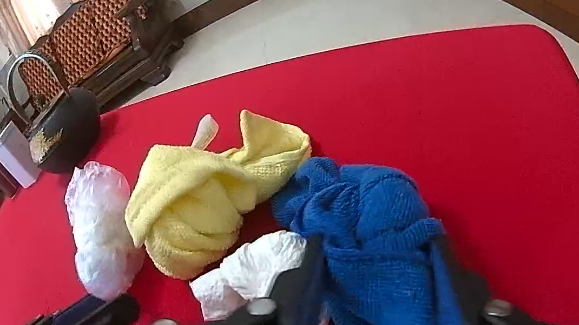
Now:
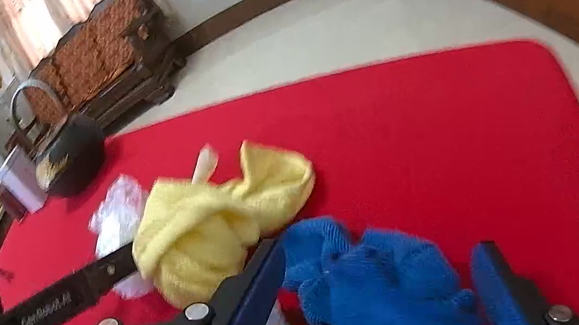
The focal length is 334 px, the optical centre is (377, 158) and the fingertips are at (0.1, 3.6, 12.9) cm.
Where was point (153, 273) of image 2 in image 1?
[145, 239]
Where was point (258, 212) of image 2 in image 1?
[256, 178]
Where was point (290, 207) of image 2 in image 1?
[288, 173]
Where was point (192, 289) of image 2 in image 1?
[185, 256]
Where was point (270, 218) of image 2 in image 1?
[268, 185]
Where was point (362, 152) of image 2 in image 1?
[361, 124]
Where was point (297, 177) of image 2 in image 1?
[295, 146]
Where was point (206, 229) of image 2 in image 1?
[202, 193]
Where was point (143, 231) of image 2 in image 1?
[137, 194]
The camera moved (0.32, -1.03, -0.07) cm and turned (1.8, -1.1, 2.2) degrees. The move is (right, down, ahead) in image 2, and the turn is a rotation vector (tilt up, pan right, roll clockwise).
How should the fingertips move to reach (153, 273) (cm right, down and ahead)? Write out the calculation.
Match in image 1: (145, 239)
Lens distortion: too large to triangulate
Depth by eye ≈ 13.2 cm
Right of the camera ≈ -11.2 cm
Down from the camera ≈ 5.8 cm
Offset = (right, down, depth) - fingertips = (-11.2, 5.8, 13.2) - (0.1, 3.6, 12.9) = (-11.3, 2.2, 0.3) cm
Between the fingers? no
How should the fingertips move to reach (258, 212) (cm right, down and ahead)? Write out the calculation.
Match in image 1: (256, 178)
Lens distortion: too large to triangulate
Depth by eye ≈ 16.4 cm
Right of the camera ≈ -6.1 cm
Down from the camera ≈ 2.8 cm
Offset = (right, down, depth) - fingertips = (-6.1, 2.8, 16.4) - (0.1, 3.6, 12.9) = (-6.2, -0.8, 3.5) cm
Between the fingers? no
